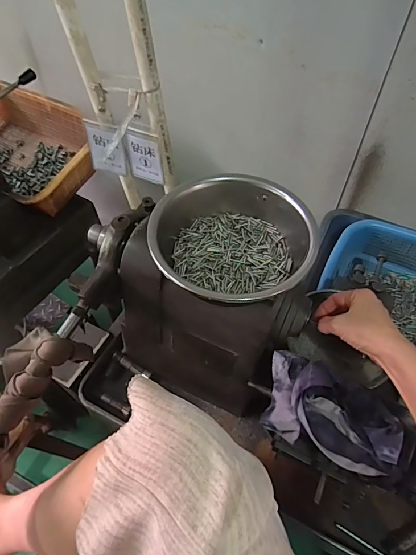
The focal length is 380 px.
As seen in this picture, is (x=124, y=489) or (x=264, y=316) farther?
(x=264, y=316)

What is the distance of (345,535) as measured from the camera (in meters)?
0.533

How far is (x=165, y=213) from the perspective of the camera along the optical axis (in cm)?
43.7

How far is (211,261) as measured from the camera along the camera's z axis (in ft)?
1.467

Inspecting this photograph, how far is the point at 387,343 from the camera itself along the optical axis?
383 millimetres

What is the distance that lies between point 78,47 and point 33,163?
525 millimetres

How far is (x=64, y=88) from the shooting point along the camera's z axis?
1.127 metres

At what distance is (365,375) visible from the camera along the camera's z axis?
1.631 ft

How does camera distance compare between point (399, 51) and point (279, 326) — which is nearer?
point (279, 326)

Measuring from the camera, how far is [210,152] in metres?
0.901

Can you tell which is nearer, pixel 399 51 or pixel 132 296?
pixel 132 296

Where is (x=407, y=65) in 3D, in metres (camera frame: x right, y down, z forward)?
(0.320, -0.340, 0.620)

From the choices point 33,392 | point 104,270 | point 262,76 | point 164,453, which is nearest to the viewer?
point 164,453

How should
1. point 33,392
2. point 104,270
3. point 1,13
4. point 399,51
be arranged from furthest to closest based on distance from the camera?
point 1,13
point 399,51
point 104,270
point 33,392

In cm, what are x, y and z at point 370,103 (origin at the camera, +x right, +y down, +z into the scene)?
(29.0, -30.9, 68.7)

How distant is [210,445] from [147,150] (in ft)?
1.528

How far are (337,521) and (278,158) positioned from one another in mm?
691

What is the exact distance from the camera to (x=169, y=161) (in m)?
0.628

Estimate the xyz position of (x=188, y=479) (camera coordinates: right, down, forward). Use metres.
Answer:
(-0.017, 0.169, 0.318)

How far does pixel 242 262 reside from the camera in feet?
1.485

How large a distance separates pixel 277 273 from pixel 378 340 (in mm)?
129

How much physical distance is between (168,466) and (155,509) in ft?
0.120

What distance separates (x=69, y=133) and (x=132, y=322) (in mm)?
657
